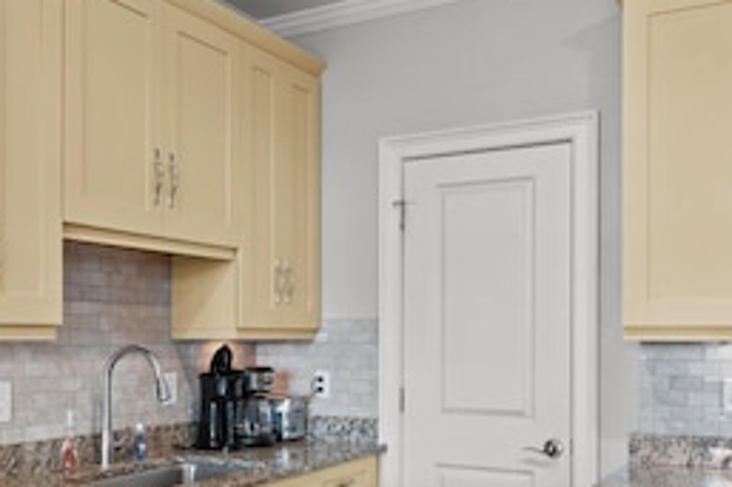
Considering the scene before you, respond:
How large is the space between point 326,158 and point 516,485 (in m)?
1.57

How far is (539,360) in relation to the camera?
3485 mm

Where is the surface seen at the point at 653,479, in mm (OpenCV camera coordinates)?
(871, 733, 2893)

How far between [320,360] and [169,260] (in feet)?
2.57

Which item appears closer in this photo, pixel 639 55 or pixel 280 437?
pixel 639 55

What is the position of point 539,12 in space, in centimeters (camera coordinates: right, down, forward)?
(62, -84, 364)

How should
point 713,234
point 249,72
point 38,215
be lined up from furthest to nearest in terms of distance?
point 249,72 → point 713,234 → point 38,215

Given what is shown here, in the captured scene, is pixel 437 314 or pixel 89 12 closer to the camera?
pixel 89 12

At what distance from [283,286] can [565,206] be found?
3.63ft

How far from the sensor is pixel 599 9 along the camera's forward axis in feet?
11.6

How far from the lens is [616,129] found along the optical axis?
11.3 ft

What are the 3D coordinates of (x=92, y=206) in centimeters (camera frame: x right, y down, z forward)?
(-81, -11, 267)

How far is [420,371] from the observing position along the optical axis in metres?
3.70

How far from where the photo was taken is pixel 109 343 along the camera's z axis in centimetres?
322

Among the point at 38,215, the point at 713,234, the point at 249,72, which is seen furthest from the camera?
the point at 249,72

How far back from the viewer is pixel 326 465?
3.25 meters

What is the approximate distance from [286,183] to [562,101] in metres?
1.08

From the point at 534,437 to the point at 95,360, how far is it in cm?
163

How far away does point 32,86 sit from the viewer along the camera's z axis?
8.13 ft

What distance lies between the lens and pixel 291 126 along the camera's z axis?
12.4 feet

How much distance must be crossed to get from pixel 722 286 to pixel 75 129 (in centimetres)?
197

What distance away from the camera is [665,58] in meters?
3.06

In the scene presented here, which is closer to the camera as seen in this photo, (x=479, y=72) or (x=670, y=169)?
(x=670, y=169)
